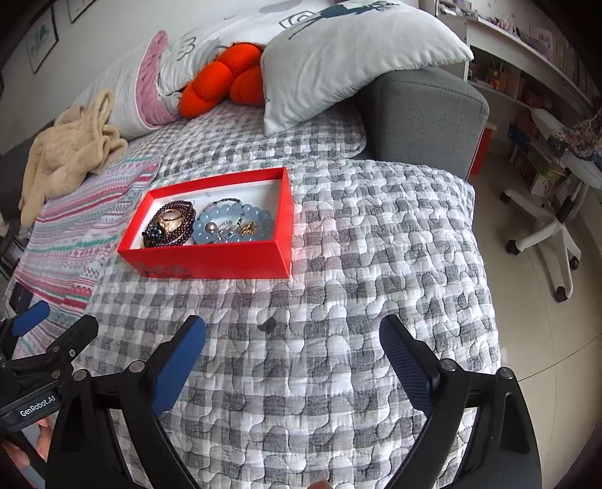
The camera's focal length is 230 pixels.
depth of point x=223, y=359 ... 174 millimeters
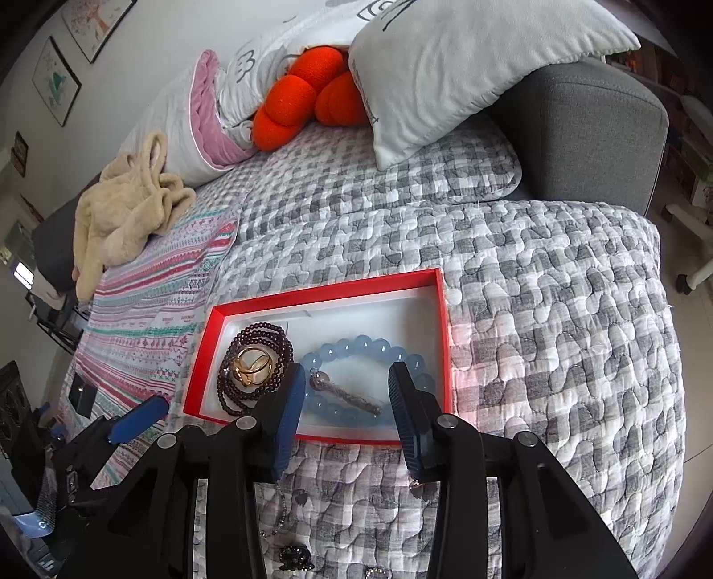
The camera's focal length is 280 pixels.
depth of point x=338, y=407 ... 141 millimeters
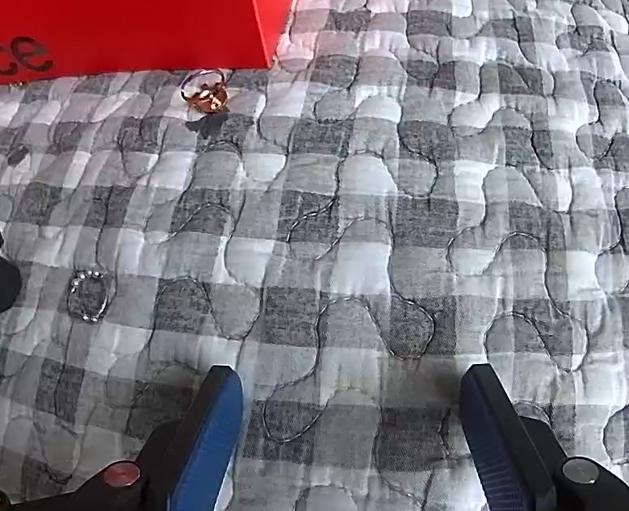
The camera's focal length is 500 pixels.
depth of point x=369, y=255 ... 140 millimeters
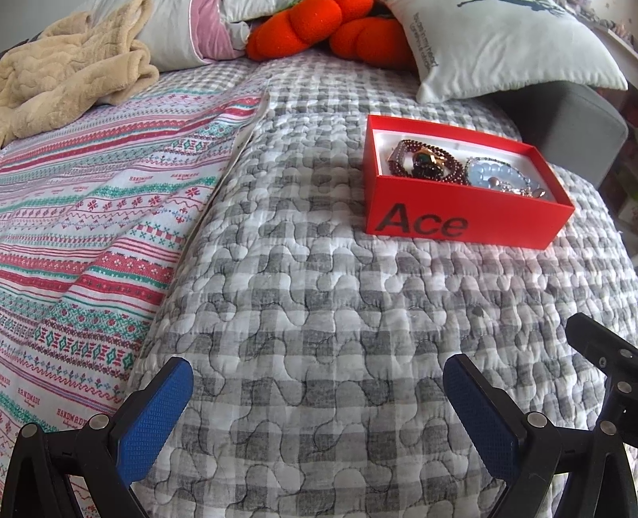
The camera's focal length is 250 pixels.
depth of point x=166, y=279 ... 259 millimeters
